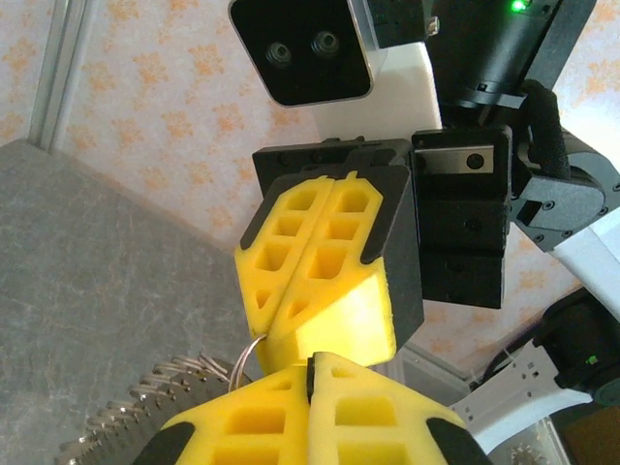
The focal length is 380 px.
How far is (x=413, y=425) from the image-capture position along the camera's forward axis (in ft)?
0.200

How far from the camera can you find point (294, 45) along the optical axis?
12.4 centimetres

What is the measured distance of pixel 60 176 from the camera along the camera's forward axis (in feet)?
2.093

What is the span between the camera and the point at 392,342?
4.36 inches

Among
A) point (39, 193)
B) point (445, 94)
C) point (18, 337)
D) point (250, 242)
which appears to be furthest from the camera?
point (39, 193)

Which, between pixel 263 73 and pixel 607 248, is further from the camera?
pixel 607 248

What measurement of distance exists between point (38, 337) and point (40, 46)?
42.6cm

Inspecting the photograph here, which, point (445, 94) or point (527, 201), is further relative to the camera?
point (527, 201)

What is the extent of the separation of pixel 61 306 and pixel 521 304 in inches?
31.95

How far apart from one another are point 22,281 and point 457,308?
0.758 meters

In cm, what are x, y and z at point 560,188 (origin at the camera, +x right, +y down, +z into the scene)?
(13.7, -2.4, 20.3)

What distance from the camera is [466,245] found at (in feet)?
0.479

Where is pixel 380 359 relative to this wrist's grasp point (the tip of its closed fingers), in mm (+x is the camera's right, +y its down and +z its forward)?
(21, 2, 17)

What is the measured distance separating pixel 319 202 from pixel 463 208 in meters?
0.056

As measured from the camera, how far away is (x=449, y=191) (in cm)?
14.5

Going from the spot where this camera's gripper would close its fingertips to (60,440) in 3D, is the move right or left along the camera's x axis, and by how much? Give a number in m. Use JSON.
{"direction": "left", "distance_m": 0.257}

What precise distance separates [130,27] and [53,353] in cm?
47.5

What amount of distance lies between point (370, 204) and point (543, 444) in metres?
0.822

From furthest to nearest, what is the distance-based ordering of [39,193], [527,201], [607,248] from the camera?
[39,193]
[607,248]
[527,201]

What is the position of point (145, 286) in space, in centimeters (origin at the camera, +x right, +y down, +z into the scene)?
(-24.5, 8.1, 58.3)

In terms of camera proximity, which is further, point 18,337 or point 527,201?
point 18,337

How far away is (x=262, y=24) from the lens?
0.402ft

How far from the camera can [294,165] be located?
0.160m

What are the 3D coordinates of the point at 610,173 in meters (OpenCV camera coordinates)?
(0.172, -0.033, 0.212)

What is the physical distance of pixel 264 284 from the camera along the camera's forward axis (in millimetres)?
109

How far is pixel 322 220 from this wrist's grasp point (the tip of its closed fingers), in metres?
0.046

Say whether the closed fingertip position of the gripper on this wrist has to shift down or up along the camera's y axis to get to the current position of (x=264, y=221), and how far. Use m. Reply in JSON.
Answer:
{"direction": "up", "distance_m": 0.039}
